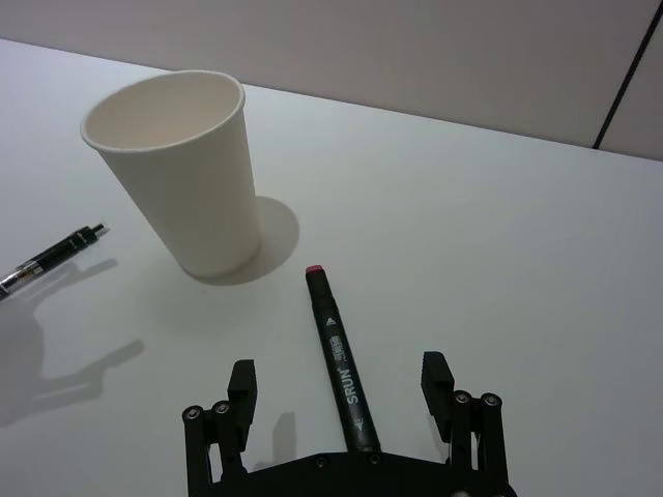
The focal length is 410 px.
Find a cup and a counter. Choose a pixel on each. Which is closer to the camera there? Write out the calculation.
Cup: pixel (188, 176), depth: about 22.0 cm
Counter: pixel (497, 238), depth: about 30.3 cm
Depths: 22.0 < 30.3
Closer to the camera: cup
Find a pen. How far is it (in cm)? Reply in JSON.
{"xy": [329, 321], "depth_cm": 24.7}
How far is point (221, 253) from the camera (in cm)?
28.0
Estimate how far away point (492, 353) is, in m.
0.250
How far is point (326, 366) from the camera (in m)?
0.251
